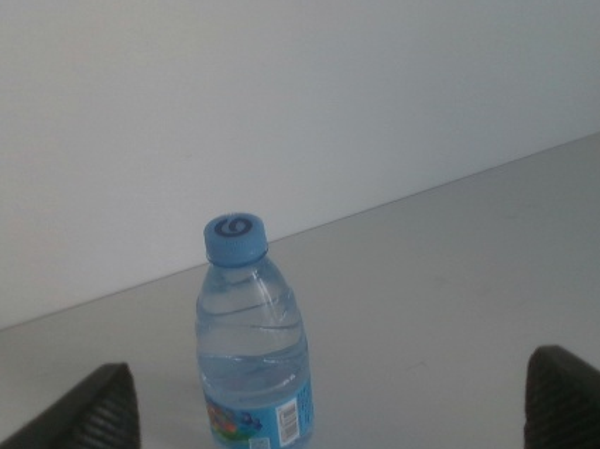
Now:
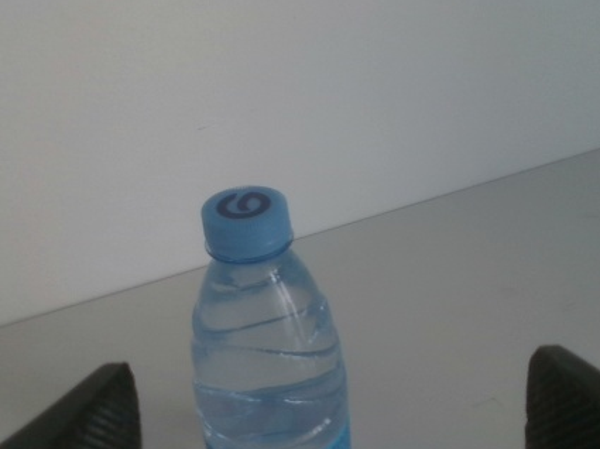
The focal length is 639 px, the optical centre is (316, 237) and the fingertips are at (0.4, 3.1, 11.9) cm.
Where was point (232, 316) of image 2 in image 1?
[225, 304]
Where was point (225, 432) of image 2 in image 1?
[220, 384]
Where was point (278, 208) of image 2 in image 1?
[257, 228]
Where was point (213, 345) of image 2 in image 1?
[212, 323]
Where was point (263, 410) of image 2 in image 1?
[247, 367]
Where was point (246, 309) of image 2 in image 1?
[235, 299]
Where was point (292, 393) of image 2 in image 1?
[269, 355]
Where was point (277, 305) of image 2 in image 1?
[257, 296]
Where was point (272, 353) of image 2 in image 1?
[254, 328]
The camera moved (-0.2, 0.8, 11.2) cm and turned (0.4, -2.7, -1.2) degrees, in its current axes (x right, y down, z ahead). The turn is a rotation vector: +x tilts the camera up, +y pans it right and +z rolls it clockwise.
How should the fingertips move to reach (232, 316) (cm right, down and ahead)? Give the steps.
Same point in image 1: (225, 304)
Lens distortion: small
Without the rotation = (225, 304) rotated by (-0.4, 2.7, 1.2) degrees = (254, 307)
Disparity in x = 254 - 232 = 22 px
Pixels from centre = 254 - 316 = -62 px
Depth = (focal length * move right - pixels from centre * move ahead) / disparity = (639 * (-0.2) - (-62) * 11.2) / 22 = (-127.8 - (-694.4)) / 22 = 566.6 / 22 = 25.8 cm
Right of the camera = (x - centre x) * depth / focal length = (232 - 316) * 25.8 / 639 = -3.4 cm
Down from the camera = (y - centre y) * depth / focal length = (316 - 237) * 25.8 / 639 = 3.2 cm
Offset = (right, down, depth) - fingertips = (-3.4, 3.2, 25.8) - (0.4, 3.1, 11.9) = (-3.8, 0.1, 13.9) cm
Between the fingers? no
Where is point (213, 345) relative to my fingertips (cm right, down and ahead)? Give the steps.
Same point in image 1: (212, 323)
Lens distortion: small
Without the rotation = (212, 323) rotated by (-0.4, 2.7, 1.2) degrees = (241, 325)
Disparity in x = 241 - 213 = 28 px
Pixels from centre = 241 - 316 = -75 px
Depth = (focal length * move right - pixels from centre * move ahead) / disparity = (639 * (-0.2) - (-75) * 11.2) / 28 = (-127.8 - (-840)) / 28 = 712.2 / 28 = 25.4 cm
Right of the camera = (x - centre x) * depth / focal length = (213 - 316) * 25.4 / 639 = -4.1 cm
Down from the camera = (y - centre y) * depth / focal length = (345 - 237) * 25.4 / 639 = 4.3 cm
Offset = (right, down, depth) - fingertips = (-4.1, 4.3, 25.4) - (0.4, 3.1, 11.9) = (-4.5, 1.2, 13.5) cm
Between the fingers? no
